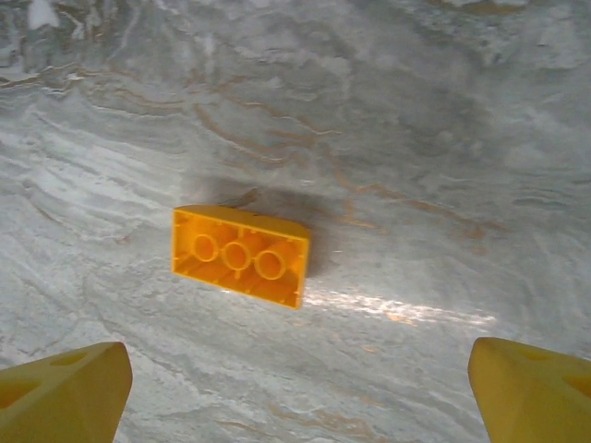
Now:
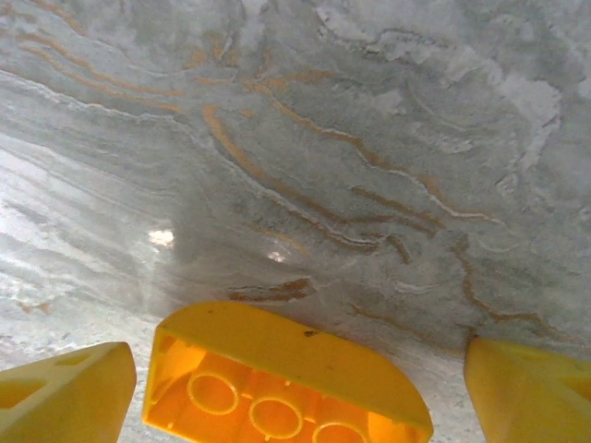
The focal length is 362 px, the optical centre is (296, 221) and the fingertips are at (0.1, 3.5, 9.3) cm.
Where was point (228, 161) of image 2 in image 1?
[208, 130]
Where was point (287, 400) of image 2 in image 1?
[240, 242]
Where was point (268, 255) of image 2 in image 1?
[234, 178]
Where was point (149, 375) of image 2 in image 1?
[172, 240]
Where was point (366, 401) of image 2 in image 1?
[272, 229]
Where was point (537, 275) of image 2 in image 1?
[370, 159]
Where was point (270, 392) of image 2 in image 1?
[231, 240]
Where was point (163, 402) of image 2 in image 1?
[182, 259]
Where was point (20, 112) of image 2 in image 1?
[114, 127]
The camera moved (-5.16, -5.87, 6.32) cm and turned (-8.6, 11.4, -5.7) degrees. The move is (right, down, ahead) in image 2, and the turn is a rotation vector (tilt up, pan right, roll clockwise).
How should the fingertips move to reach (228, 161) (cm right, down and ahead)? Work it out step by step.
Same point in image 1: (208, 130)
Lens distortion: small
Corrected for the turn = (208, 130) rotated by (8.6, -11.4, 5.7) degrees = (133, 47)
Disparity in y = 47 − 161 = -114 px
Pixels from centre = 47 − 221 = -174 px
Depth = (focal length × move down − pixels from centre × move ahead) / disparity = (362 × (-5.87) − (-174) × 6.32) / (-114) = (-2124.94 − (-1099.68)) / (-114) = -1025.26 / (-114) = 9.0 cm
Right of the camera = (x − centre x) × depth / focal length = (228 − 296) × 9.0 / 362 = -1.7 cm
Down from the camera = (y − centre y) × depth / focal length = (161 − 221) × 9.0 / 362 = -1.5 cm
Offset = (right, down, depth) − fingertips = (-1.7, -1.5, 9.0) − (0.1, 3.5, 9.3) = (-1.8, -5.0, -0.3) cm
If I closed now, would that point be between the fingertips? no
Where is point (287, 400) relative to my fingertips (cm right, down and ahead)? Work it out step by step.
Same point in image 1: (240, 242)
Lens distortion: small
Corrected for the turn = (240, 242) rotated by (8.6, -11.4, 5.7) degrees = (163, 177)
Disparity in y = 177 − 400 = -223 px
Pixels from centre = 177 − 221 = -44 px
Depth = (focal length × move down − pixels from centre × move ahead) / disparity = (362 × (-5.87) − (-44) × 6.32) / (-223) = (-2124.94 − (-278.08)) / (-223) = -1846.86 / (-223) = 8.3 cm
Right of the camera = (x − centre x) × depth / focal length = (287 − 296) × 8.3 / 362 = -0.2 cm
Down from the camera = (y − centre y) × depth / focal length = (400 − 221) × 8.3 / 362 = 4.1 cm
Offset = (right, down, depth) − fingertips = (-0.2, 4.1, 8.3) − (0.1, 3.5, 9.3) = (-0.3, 0.6, -1.0) cm
If I closed now, would that point be between the fingertips? yes
